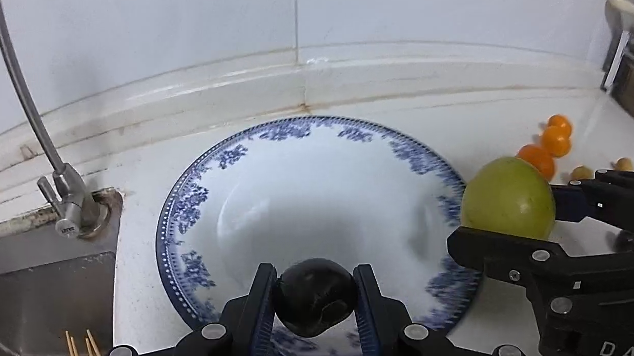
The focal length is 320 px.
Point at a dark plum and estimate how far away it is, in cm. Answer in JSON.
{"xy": [313, 299], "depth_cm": 9.8}
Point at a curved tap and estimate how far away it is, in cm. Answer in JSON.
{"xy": [62, 194], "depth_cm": 18.8}
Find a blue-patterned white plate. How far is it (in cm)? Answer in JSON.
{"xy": [318, 163], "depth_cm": 24.5}
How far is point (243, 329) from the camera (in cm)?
8.1
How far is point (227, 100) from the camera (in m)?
0.28
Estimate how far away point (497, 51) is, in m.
0.35
